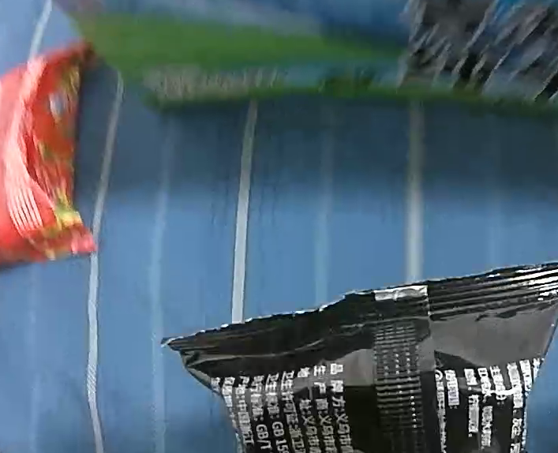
farther from camera: the surface at (483,384) or the surface at (176,62)?
Answer:
surface at (176,62)
Tell me the distance from the camera to the surface at (540,127). Report lengths in m.
Answer:
0.179
Depth of the surface at (221,424) from the viewer? Report lengths in m.
Answer:
0.177
closest to cam between the surface at (254,130) and the surface at (265,24)?
Answer:
surface at (265,24)
